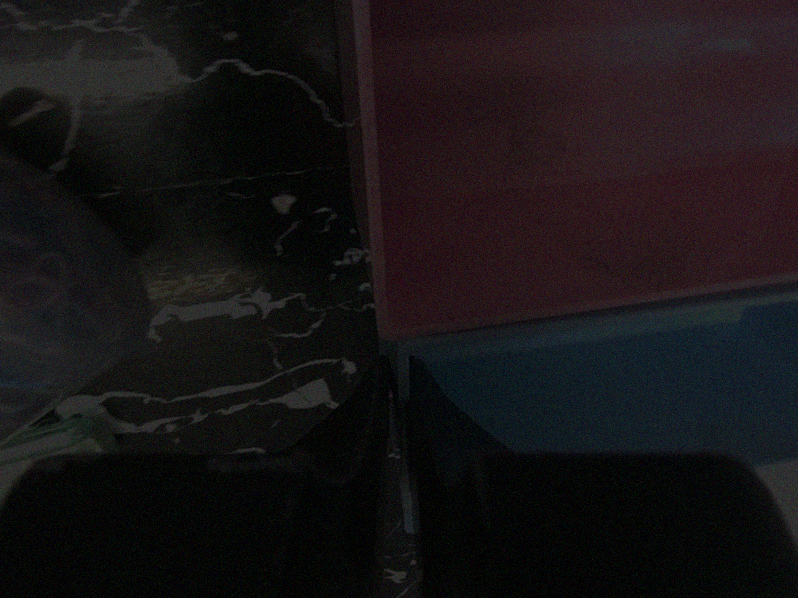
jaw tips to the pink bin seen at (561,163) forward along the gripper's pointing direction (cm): 6
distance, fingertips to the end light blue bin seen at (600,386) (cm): 8
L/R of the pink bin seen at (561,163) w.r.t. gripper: right
